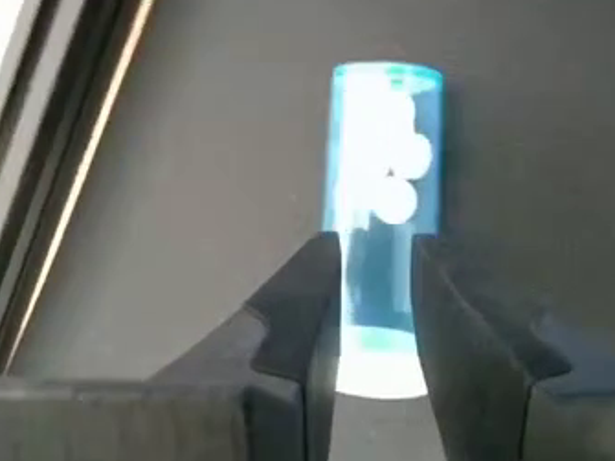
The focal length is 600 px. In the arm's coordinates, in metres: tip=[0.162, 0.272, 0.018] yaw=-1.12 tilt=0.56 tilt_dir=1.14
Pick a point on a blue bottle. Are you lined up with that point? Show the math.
Blue bottle: pixel (382, 177)
Going straight down, the gripper lands at: (382, 265)
Offset right in the picture ≈ -0.001 m
Offset up in the picture ≈ 0.017 m
Picture right, in the arm's axes = (cos(yaw), sin(yaw)) = (cos(-1.12), sin(-1.12)) = (0.436, -0.900)
Picture up, in the arm's axes = (-sin(yaw), cos(yaw)) = (0.900, 0.436)
Move = offset right × picture right + offset up × picture up = -0.001 × (0.436, -0.900) + 0.017 × (0.900, 0.436) = (0.015, 0.008) m
Target = tip + move = (0.162, 0.272) + (0.015, 0.008) = (0.177, 0.280) m
Length of the move = √(0.015² + 0.008²) = 0.017 m
Lined up (within 0.02 m)? 0.017 < 0.02, so yes
